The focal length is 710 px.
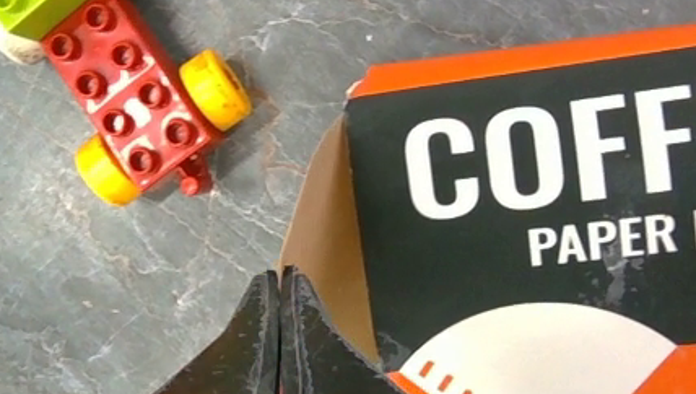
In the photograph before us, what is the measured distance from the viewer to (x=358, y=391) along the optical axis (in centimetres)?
8.5

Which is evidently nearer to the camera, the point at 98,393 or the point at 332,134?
the point at 332,134

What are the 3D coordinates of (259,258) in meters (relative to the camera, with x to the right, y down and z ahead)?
(-0.034, 0.023, 0.262)

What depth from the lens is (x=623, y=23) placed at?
244 millimetres

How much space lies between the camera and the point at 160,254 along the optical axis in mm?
265

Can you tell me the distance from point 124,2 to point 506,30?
0.435 ft

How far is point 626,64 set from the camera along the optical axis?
186mm

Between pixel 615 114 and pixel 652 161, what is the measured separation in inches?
0.61

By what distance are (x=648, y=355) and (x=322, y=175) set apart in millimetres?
99

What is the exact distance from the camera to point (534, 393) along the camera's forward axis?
196 millimetres

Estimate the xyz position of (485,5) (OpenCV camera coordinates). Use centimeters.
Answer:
(4.7, -6.6, 24.8)

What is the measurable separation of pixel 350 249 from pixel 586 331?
0.067m

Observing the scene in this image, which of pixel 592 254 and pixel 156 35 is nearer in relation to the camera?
pixel 592 254

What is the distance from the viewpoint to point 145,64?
23.1cm

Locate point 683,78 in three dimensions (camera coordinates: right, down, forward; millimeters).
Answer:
(84, -30, 185)

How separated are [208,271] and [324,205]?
0.094 meters

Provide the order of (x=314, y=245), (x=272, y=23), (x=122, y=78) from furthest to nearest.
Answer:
1. (x=272, y=23)
2. (x=122, y=78)
3. (x=314, y=245)

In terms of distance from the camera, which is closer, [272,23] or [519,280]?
[519,280]

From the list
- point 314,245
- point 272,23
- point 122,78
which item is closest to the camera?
point 314,245

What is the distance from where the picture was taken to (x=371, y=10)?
0.252m

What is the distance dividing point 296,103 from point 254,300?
0.470ft

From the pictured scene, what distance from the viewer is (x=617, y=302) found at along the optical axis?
0.633 ft

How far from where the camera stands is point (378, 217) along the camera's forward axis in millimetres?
197
